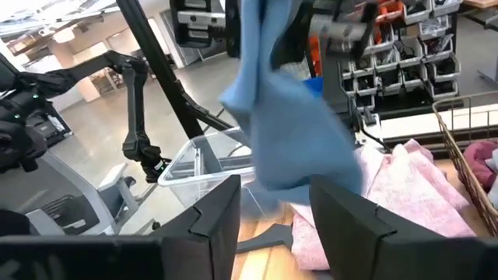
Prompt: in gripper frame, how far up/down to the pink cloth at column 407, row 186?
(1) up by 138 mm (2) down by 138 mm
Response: 2

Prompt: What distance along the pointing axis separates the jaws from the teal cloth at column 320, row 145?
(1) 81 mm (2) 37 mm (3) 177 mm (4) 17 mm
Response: 4

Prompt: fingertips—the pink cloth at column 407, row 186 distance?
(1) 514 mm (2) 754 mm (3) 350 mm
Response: 3

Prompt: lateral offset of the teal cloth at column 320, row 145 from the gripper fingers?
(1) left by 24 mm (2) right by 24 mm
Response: 2

